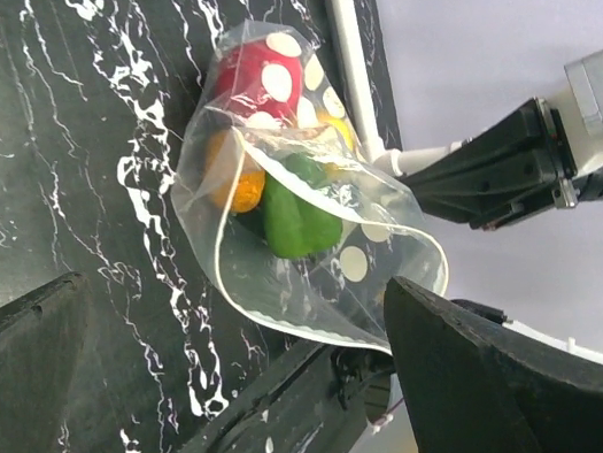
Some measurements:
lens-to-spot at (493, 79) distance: 752 mm
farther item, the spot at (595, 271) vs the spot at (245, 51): the spot at (595, 271)
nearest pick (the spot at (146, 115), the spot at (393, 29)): the spot at (146, 115)
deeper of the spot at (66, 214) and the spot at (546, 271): the spot at (546, 271)
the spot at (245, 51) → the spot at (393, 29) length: 488 mm
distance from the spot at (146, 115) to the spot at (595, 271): 692 mm
